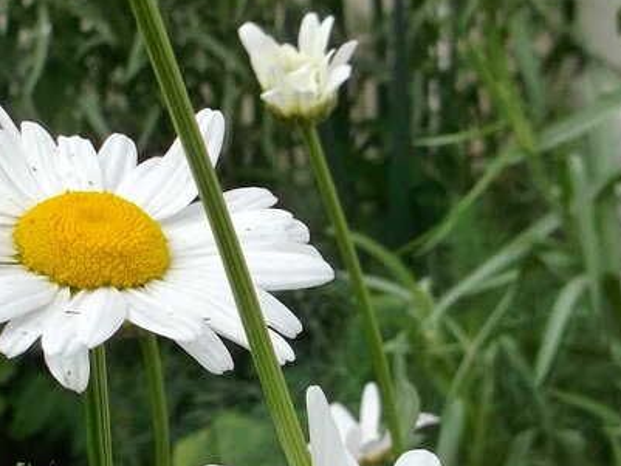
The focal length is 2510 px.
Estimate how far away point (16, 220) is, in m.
0.375
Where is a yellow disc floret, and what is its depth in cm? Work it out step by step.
Position in the image: (90, 242)
Endpoints: (14, 231), (168, 251)
Span in the image = √((168 − 14)² + (251 − 231)²) = 155 px
True span ≈ 2.3 cm
Depth = focal length × true span / span in the image = 2510 × 2.3 / 155 = 37.2 cm
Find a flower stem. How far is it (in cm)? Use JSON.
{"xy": [206, 181], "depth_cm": 32.5}
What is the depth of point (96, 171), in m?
0.400
